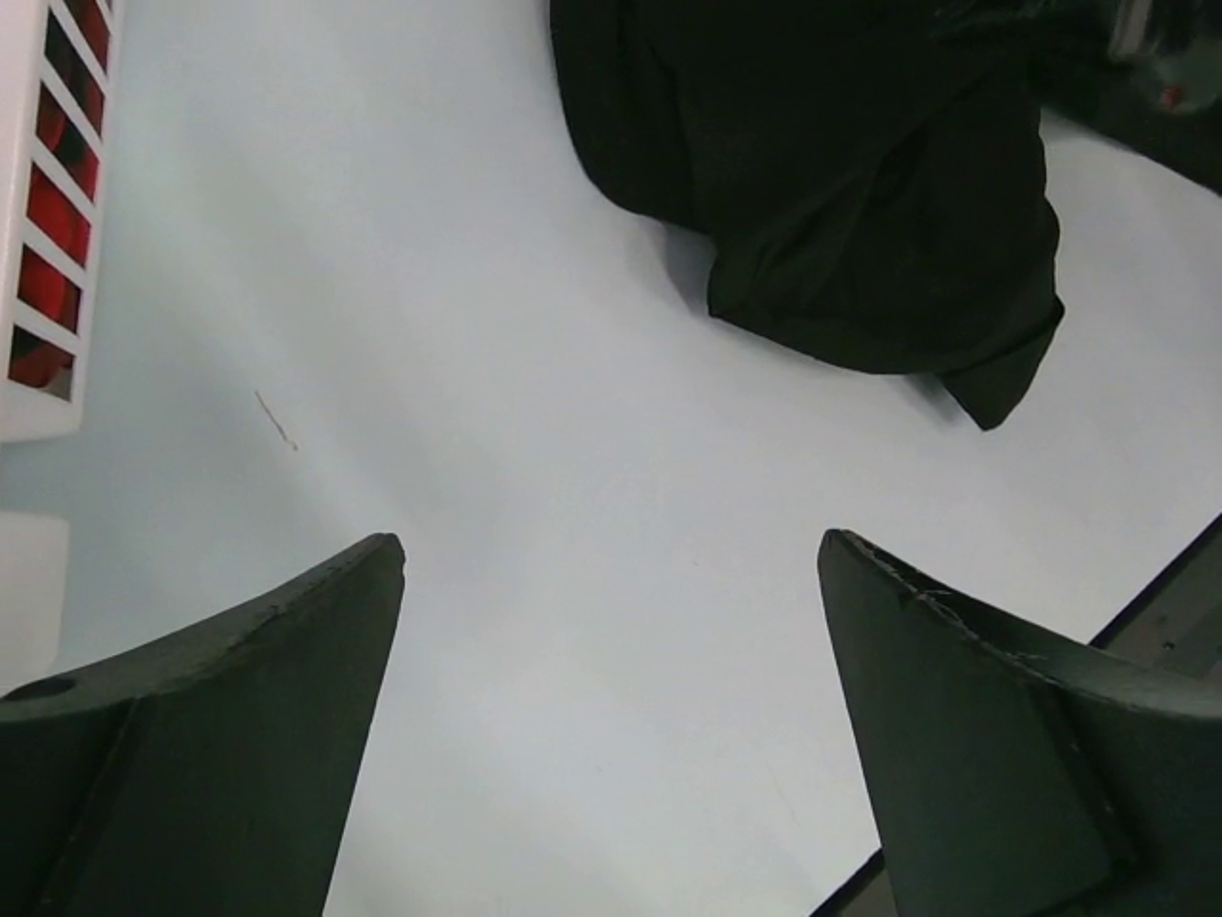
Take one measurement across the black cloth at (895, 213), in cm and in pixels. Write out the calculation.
Actual size ≈ 18.8 cm
Edge pixels: (646, 213), (1053, 213)
Apparent size = 1053 − 646 = 407 px
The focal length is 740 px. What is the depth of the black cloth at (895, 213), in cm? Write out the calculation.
Distance from the camera = focal length × actual size ÷ apparent size = 740 × 18.8 ÷ 407 = 34.2 cm
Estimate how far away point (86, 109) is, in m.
0.216
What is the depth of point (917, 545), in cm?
37.0
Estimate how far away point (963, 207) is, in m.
0.339
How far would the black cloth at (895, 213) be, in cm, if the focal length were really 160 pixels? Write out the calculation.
Distance from the camera = focal length × actual size ÷ apparent size = 160 × 18.8 ÷ 407 = 7.4 cm
